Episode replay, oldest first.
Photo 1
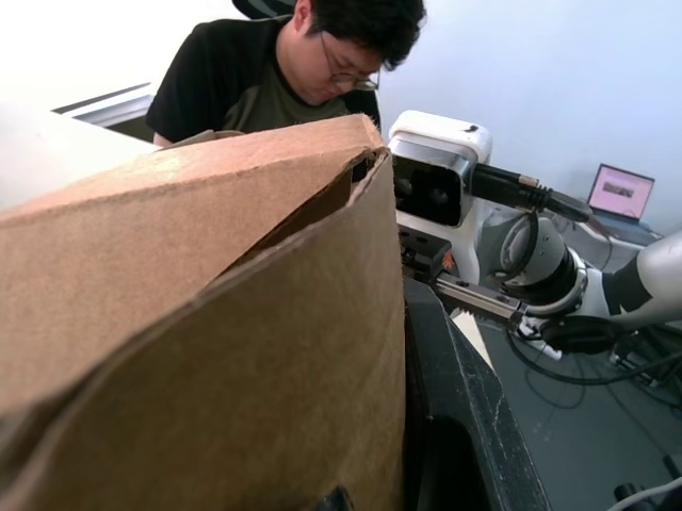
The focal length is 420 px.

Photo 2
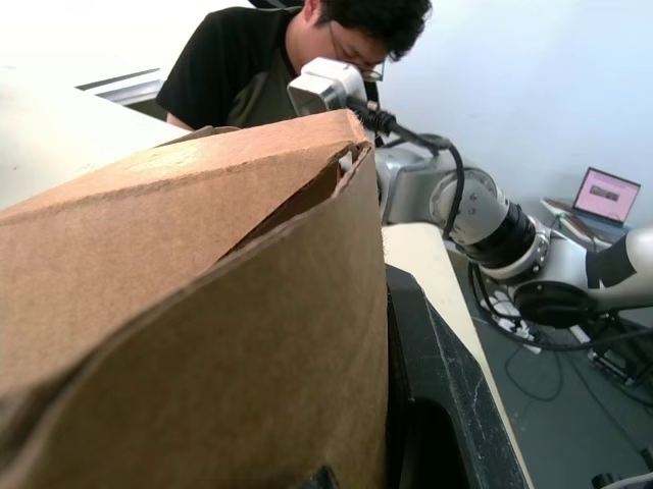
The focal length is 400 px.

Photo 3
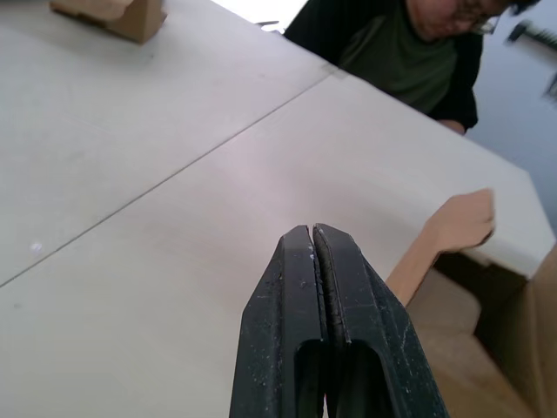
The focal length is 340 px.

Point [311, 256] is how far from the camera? 7.5 cm.
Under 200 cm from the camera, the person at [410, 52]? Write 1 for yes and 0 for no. 1
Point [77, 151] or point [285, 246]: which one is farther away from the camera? Point [77, 151].
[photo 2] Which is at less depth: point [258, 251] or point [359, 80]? Point [258, 251].
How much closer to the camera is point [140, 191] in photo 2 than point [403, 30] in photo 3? 78.4 cm.
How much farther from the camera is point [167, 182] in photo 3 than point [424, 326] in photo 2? 21.6 cm.
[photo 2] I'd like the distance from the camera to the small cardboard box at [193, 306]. 4.6 cm.
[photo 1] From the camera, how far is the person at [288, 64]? 84.2 cm.
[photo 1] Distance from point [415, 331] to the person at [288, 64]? 87.5 cm.
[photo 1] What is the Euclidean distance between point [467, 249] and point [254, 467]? 18.3 cm.
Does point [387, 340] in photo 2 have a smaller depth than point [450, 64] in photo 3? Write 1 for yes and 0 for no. 1
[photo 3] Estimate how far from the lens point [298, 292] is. 6.6 cm.
